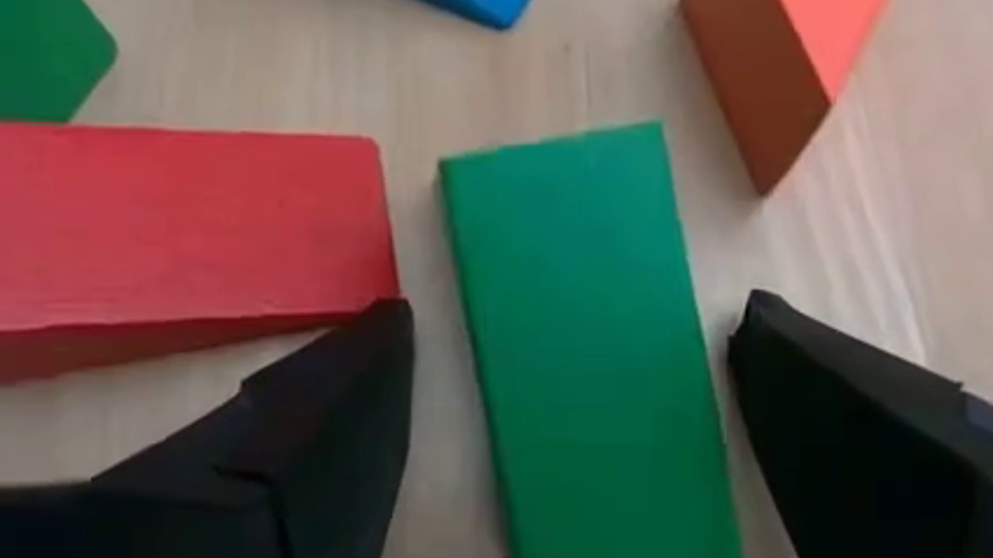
Question: to line up with the orange-red block at pixel [73, 248], should the gripper go left or right?
Answer: left

Question: Which side is the orange-red block at pixel [73, 248] on compared to the green block at pixel [566, 239] in the image, right or left?
Answer: left

